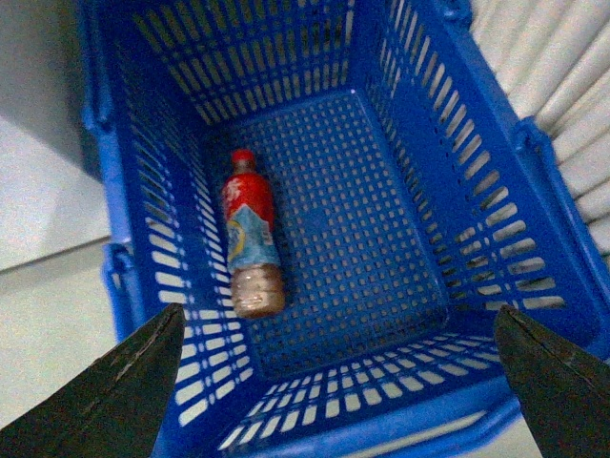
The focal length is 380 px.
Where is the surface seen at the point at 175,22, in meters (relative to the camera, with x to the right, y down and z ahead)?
(-0.148, -0.241, 0.430)

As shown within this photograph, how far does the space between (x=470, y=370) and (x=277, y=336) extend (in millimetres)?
263

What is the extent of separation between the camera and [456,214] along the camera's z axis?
0.406 metres

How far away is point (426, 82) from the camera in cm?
39.0

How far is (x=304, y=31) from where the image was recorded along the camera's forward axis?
484mm

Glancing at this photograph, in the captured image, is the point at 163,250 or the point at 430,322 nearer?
the point at 163,250

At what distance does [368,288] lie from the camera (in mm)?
498

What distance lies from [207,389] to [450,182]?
31.5cm

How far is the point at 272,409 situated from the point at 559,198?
0.291 metres

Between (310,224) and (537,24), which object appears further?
(310,224)

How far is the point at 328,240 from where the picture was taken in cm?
52.2

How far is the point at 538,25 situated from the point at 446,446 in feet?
0.945

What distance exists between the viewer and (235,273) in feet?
1.523

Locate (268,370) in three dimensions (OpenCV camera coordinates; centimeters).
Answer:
(-4.7, 17.3, 47.9)

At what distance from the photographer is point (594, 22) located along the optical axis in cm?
23.3

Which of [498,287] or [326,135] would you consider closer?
[498,287]

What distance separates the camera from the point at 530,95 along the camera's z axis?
28.9cm

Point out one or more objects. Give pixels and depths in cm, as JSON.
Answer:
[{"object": "blue basket", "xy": [419, 172], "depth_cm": 47.1}, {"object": "drink", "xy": [250, 244], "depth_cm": 46.6}]
